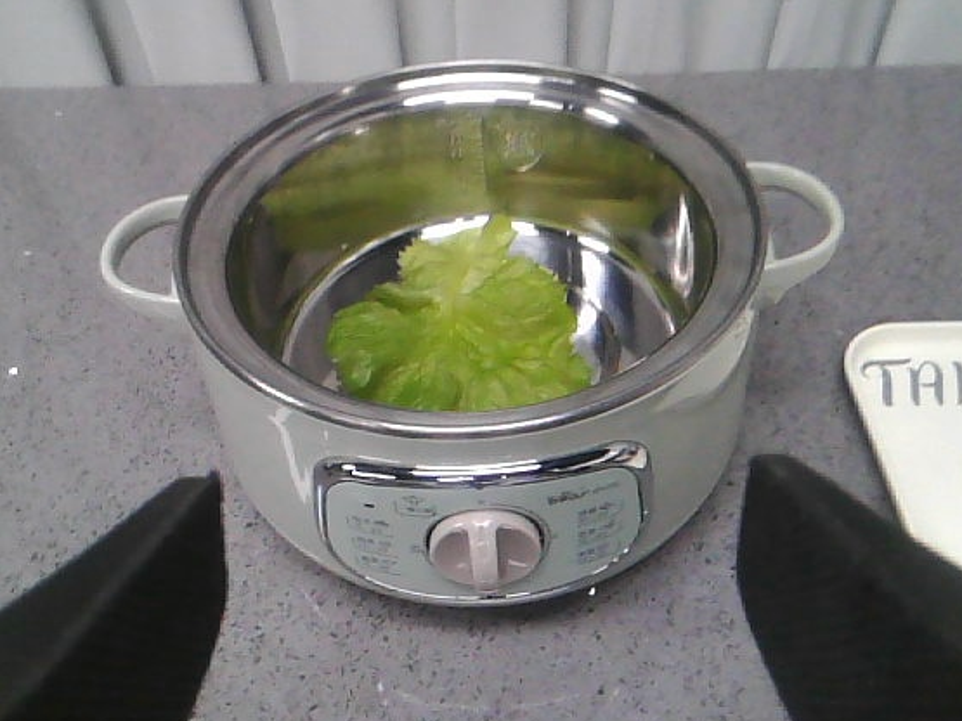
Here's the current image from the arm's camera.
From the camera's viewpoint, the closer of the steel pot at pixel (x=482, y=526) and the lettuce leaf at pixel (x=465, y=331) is the steel pot.
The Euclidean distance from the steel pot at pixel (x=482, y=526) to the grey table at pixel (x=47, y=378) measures 12.3 inches.
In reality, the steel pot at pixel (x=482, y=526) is 9.8 inches wide.
